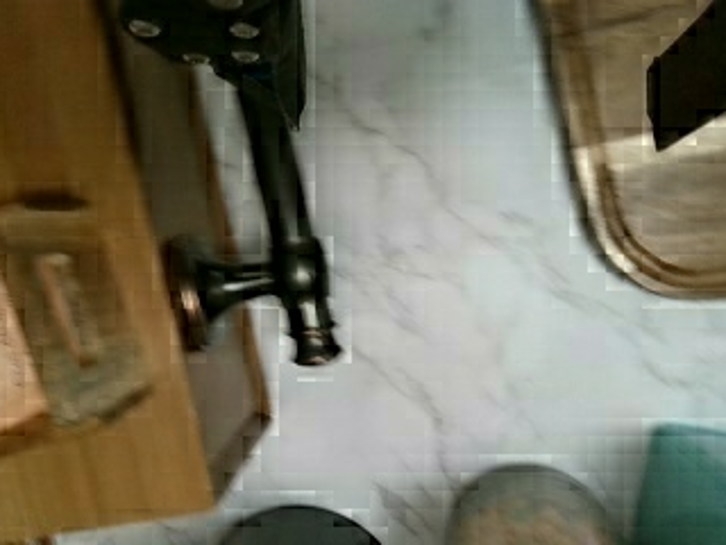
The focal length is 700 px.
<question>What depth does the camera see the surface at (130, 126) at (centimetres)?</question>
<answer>27.1 centimetres</answer>
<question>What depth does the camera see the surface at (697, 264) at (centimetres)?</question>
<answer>36.9 centimetres</answer>
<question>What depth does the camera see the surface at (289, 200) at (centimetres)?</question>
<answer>30.8 centimetres</answer>
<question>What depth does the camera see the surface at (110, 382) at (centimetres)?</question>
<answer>24.5 centimetres</answer>
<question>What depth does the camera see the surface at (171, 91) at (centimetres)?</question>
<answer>33.8 centimetres</answer>
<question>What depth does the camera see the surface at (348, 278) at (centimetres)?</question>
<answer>39.4 centimetres</answer>
